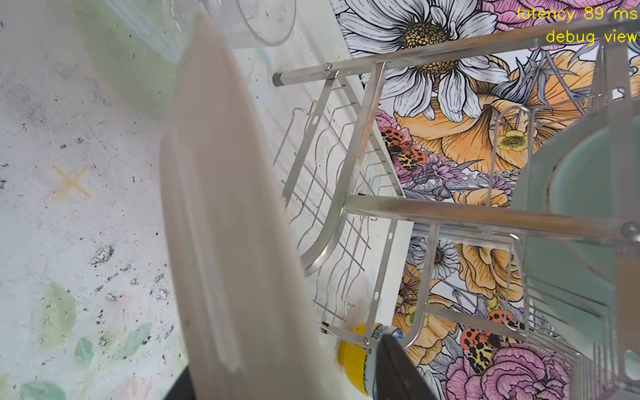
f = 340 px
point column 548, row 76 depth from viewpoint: 54.7 cm
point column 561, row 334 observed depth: 29.0 cm
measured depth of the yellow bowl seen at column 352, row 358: 61.7 cm
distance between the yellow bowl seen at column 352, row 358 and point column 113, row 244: 46.3 cm
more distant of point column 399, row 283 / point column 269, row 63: point column 399, row 283
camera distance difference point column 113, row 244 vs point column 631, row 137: 5.1 cm
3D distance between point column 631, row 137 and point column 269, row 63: 34.4 cm
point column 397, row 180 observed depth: 85.2 cm
